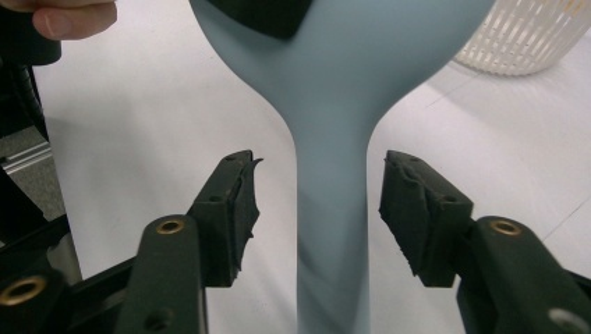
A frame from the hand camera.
farther one between point x=131, y=80 and the ribbed wall at pixel x=523, y=42 - Point x=131, y=80.
range to point x=410, y=99 - 0.256 m.
point x=180, y=96 depth from viewpoint - 0.271 m.
point x=485, y=100/the handle at pixel x=332, y=209 farther from lens - Point x=485, y=100.
lens-to-point x=177, y=255 distance - 0.063 m.
point x=170, y=256 depth value - 0.063 m.
camera-to-point x=350, y=109 distance - 0.073 m.
